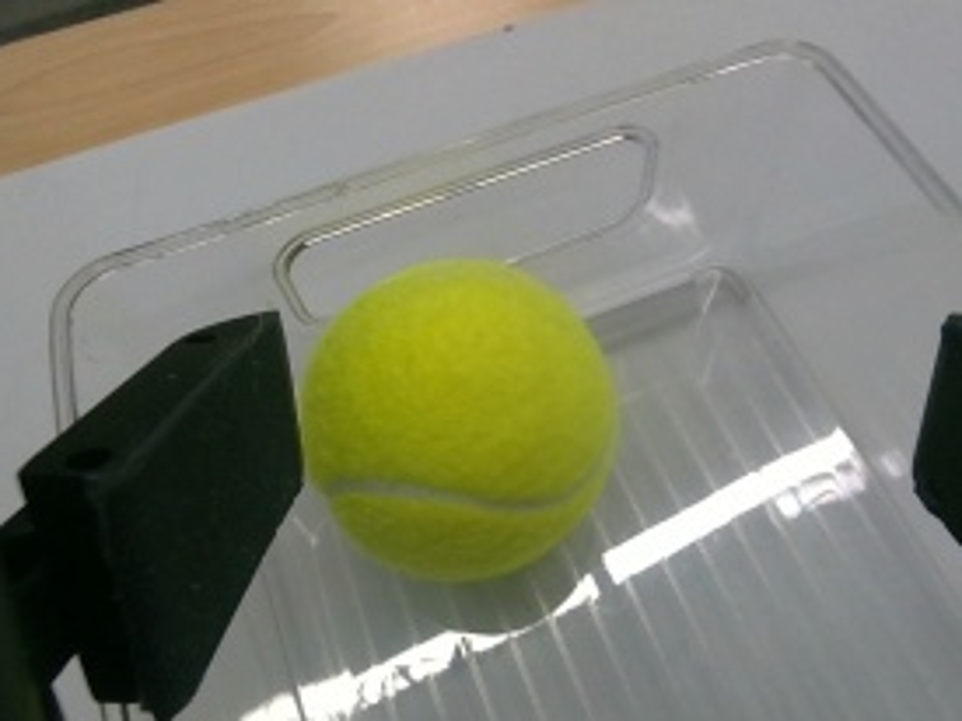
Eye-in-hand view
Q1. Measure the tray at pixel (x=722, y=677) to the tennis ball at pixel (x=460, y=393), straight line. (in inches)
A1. 4 inches.

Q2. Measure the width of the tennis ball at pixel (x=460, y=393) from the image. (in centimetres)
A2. 6 centimetres.

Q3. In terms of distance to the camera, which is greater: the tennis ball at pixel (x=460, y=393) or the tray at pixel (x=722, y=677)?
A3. The tray.

